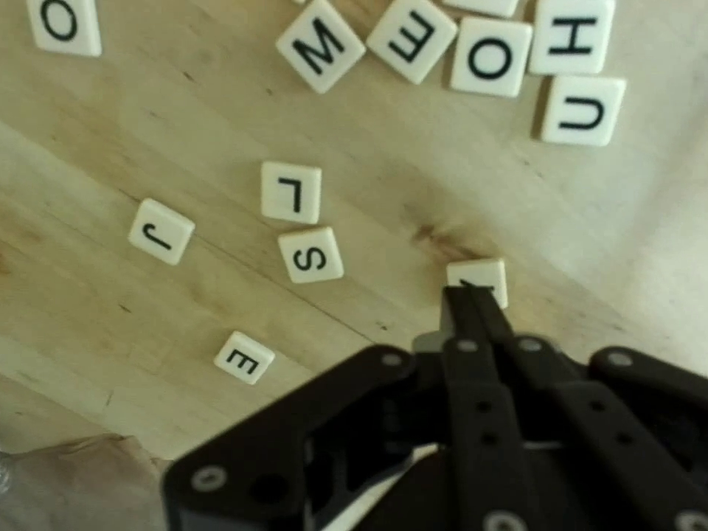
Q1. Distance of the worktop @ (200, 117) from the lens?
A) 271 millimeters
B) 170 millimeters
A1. B)

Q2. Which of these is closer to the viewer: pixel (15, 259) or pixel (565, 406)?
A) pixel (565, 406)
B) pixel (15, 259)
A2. A)

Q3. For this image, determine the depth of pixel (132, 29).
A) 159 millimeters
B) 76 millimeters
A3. A)

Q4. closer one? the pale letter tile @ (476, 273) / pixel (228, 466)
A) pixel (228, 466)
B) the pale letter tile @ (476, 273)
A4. A)

